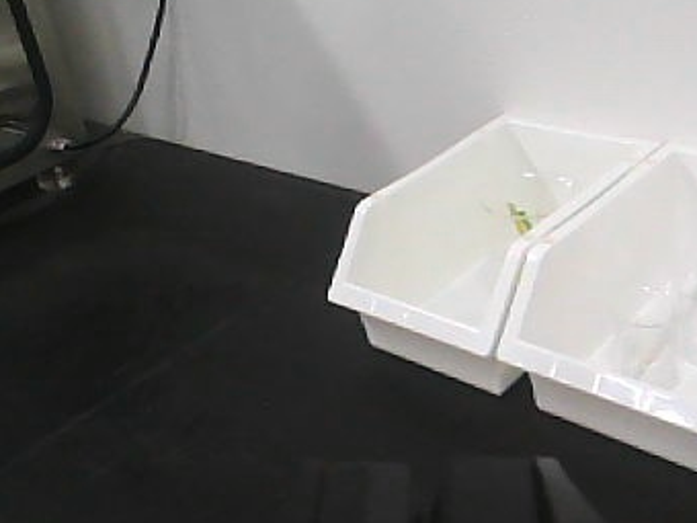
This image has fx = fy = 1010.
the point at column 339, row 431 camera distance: 71.4 centimeters.
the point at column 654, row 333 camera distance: 73.1 centimeters.
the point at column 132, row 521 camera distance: 67.2 centimeters.
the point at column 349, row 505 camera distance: 10.1 centimeters.
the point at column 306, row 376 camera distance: 78.0 centimeters.
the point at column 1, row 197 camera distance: 115.7 centimeters.
